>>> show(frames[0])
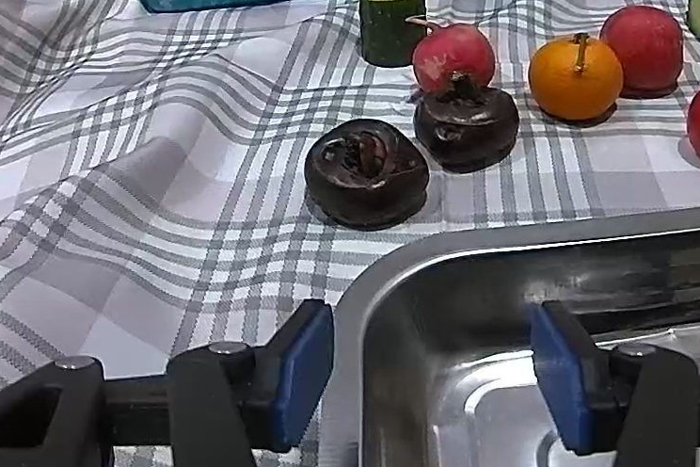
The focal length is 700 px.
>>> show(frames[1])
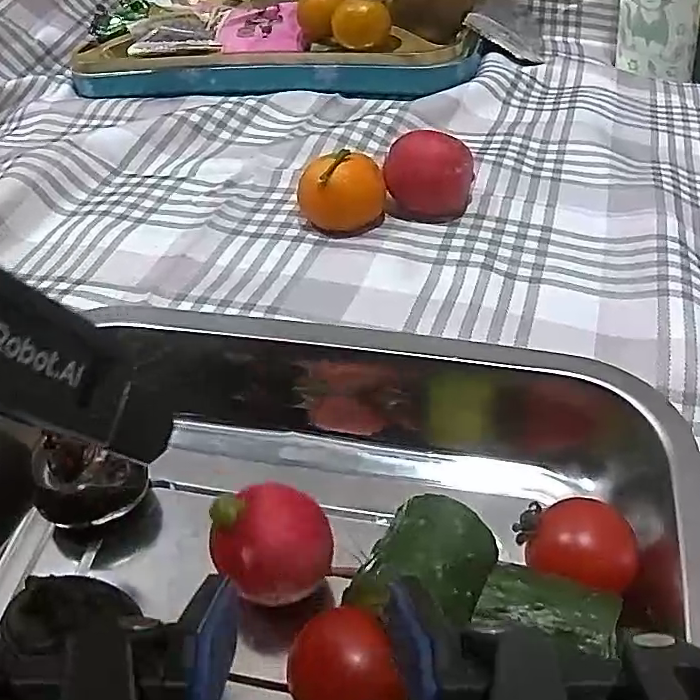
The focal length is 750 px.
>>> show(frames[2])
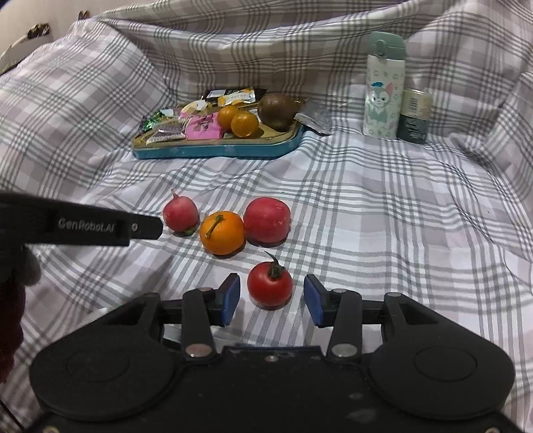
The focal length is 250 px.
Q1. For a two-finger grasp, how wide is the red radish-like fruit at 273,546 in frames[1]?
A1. 36 mm

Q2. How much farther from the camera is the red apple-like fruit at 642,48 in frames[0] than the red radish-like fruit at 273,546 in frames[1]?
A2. 106 mm

